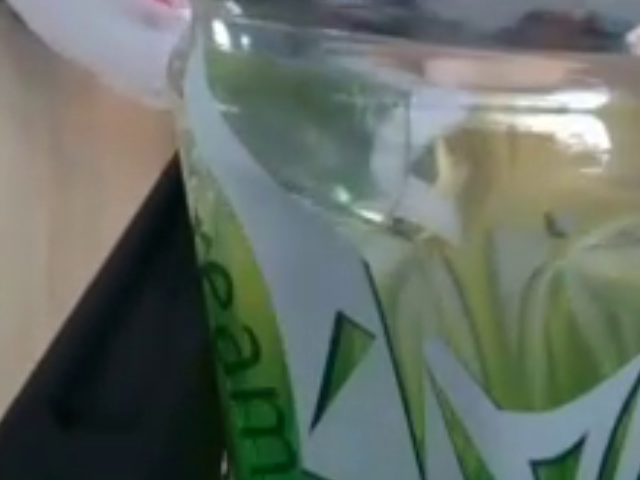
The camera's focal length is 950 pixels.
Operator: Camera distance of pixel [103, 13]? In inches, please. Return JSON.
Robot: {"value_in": 12}
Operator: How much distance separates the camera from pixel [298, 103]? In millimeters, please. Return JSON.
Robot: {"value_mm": 82}
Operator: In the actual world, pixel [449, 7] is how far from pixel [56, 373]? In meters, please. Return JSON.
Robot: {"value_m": 0.05}
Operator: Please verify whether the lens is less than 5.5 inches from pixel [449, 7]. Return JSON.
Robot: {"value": true}
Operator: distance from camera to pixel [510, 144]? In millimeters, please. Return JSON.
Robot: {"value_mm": 77}
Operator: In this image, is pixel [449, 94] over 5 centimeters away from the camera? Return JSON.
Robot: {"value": true}
